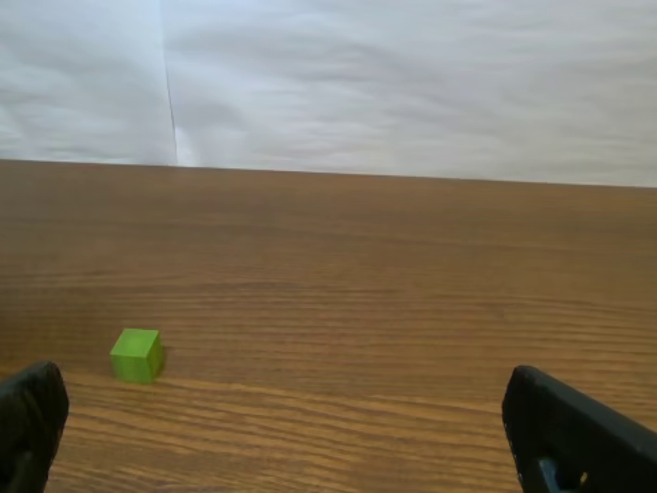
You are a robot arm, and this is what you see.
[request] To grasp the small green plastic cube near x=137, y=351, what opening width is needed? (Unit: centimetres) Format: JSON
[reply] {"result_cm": 3.6}
